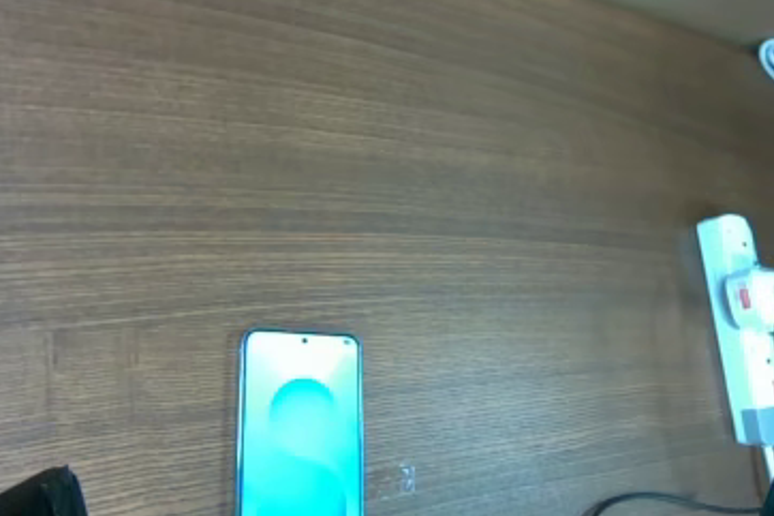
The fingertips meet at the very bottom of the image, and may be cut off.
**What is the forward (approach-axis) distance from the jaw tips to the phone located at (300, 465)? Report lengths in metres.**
0.211

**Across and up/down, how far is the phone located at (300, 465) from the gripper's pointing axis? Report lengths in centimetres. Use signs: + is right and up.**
-7.0, -18.7

